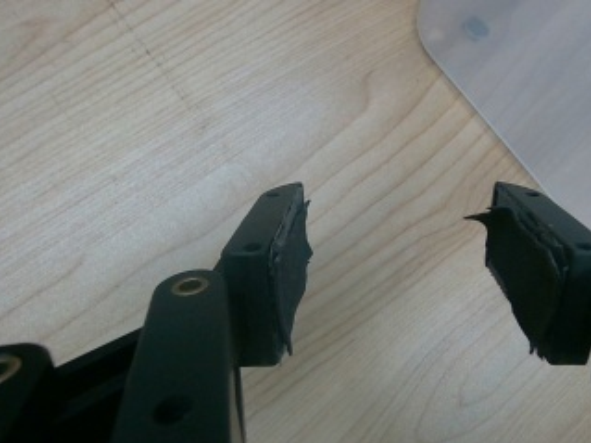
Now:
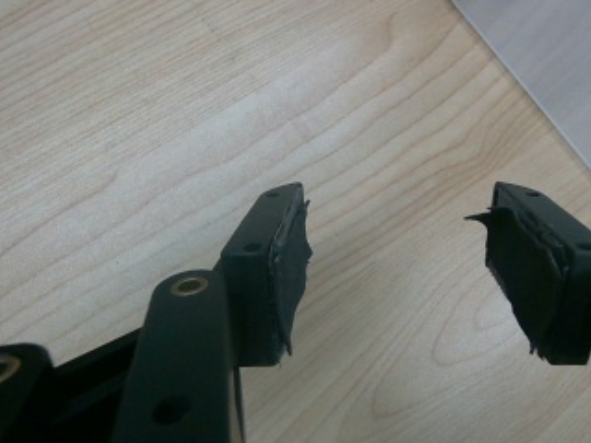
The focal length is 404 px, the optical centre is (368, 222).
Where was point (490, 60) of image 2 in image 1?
[471, 117]
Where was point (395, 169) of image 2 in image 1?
[375, 239]
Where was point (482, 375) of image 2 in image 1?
out of view
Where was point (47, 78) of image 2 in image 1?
[9, 157]
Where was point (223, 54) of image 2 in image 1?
[194, 123]
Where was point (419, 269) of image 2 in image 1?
[401, 344]
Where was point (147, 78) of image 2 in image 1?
[115, 152]
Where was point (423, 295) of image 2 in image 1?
[406, 372]
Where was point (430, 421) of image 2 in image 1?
out of view
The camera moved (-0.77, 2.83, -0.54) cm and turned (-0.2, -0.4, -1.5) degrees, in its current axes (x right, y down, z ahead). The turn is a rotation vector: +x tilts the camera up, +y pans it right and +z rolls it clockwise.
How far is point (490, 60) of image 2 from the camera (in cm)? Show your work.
Match in image 1: (471, 117)
Lens distortion: small
With the camera's turn undone = (471, 117) rotated by (0.2, 0.4, 1.5) degrees = (477, 118)
Disparity in y = 118 - 60 = 58 px
Pixels from centre = 118 - 222 = -104 px
Depth = (focal length * move down - pixels from centre * move ahead) / disparity = (404 * 2.83 - (-104) * (-0.54)) / 58 = (1143.32 - 56.16) / 58 = 1087.16 / 58 = 18.7 cm
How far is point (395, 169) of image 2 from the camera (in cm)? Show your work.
Match in image 1: (375, 239)
Lens distortion: small
With the camera's turn undone = (375, 239) rotated by (0.2, 0.4, 1.5) degrees = (377, 238)
Disparity in y = 238 - 169 = 69 px
Pixels from centre = 238 - 222 = 16 px
Depth = (focal length * move down - pixels from centre * move ahead) / disparity = (404 * 2.83 - 16 * (-0.54)) / 69 = (1143.32 - (-8.64)) / 69 = 1151.96 / 69 = 16.7 cm
